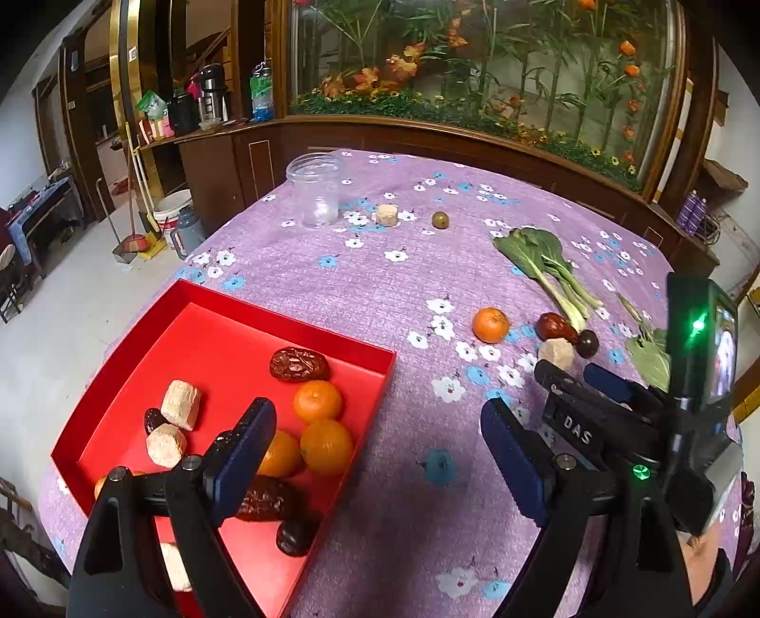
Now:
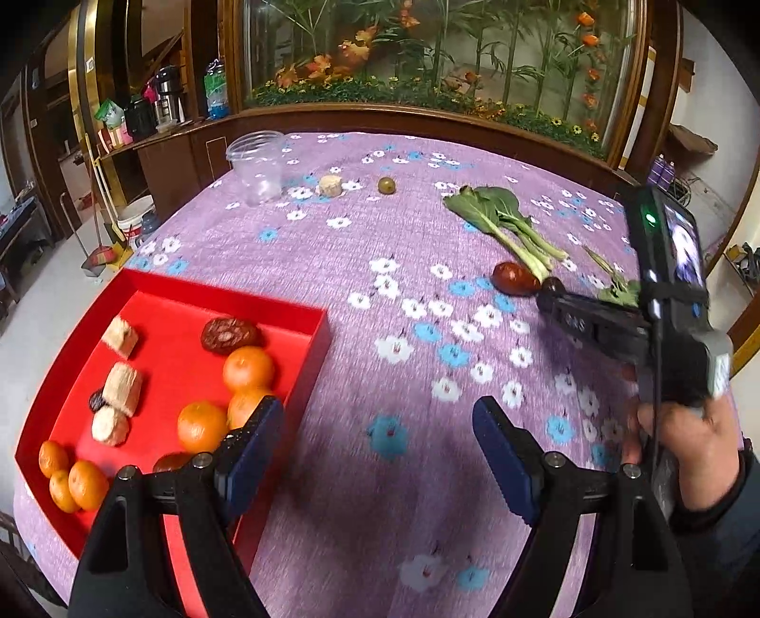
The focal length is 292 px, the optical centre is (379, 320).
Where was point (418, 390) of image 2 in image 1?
[467, 428]
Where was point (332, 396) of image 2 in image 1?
[393, 430]
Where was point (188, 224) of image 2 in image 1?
[243, 238]
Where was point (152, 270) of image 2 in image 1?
[207, 282]
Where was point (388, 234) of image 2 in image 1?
[443, 273]
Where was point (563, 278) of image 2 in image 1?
[597, 329]
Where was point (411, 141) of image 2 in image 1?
[460, 170]
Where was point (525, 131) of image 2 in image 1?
[565, 160]
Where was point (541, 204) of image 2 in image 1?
[581, 246]
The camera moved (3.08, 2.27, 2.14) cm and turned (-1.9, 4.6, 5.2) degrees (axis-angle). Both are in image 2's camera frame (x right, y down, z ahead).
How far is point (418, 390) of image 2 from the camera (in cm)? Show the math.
Match in image 1: (467, 428)
Lens distortion: too large to triangulate
Depth by eye ≈ 18.9 cm
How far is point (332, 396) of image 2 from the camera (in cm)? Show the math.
Match in image 1: (393, 430)
Lens distortion: small
Corrected for the turn = (393, 430) rotated by (1.9, -4.6, -5.2) degrees = (379, 418)
Shift in x = 379 - 332 = 47 px
Pixels from centre = 379 - 379 = 0 px
Depth = (focal length × move right - pixels from centre × move ahead) / shift = (292 × 3.08 - 0 × 2.14) / 47 = (899.36 - 0) / 47 = 899.36 / 47 = 19.1 cm
